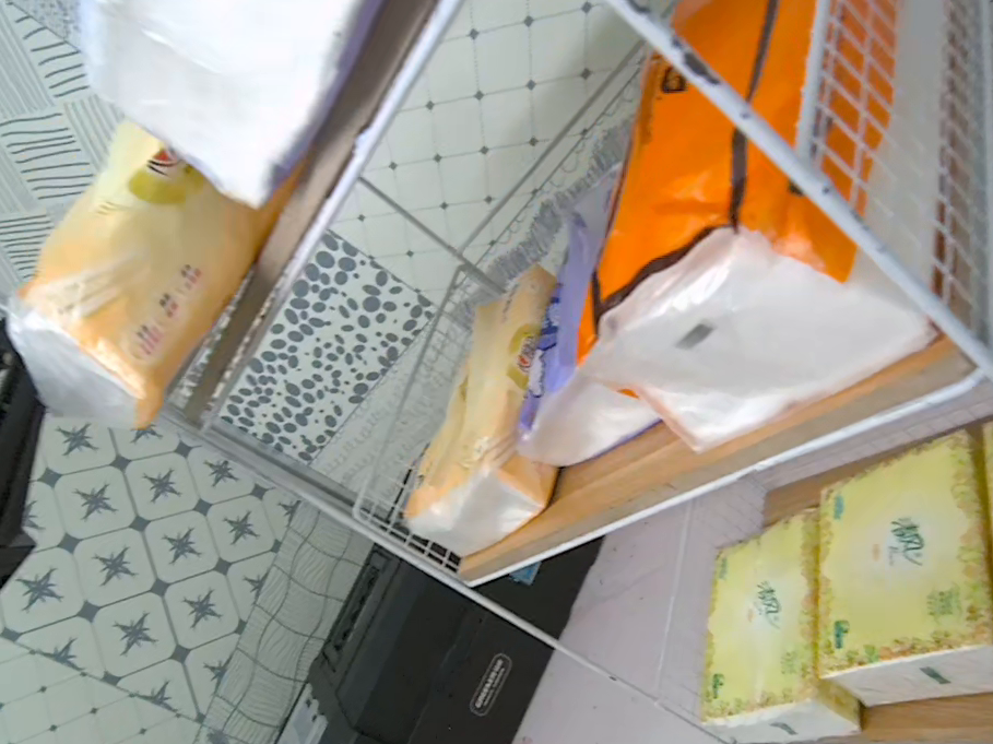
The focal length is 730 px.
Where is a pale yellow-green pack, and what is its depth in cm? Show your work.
Location: (911, 639)
Endpoints: (818, 602), (987, 561)
Size in pixels = √((987 − 818)² + (602 − 561)²) = 174 px
True size ≈ 8.9 cm
Depth = focal length × true size ÷ size in pixels = 730 × 8.9 ÷ 174 = 37.3 cm
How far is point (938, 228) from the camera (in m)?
0.206
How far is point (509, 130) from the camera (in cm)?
61.5
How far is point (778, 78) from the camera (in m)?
0.205
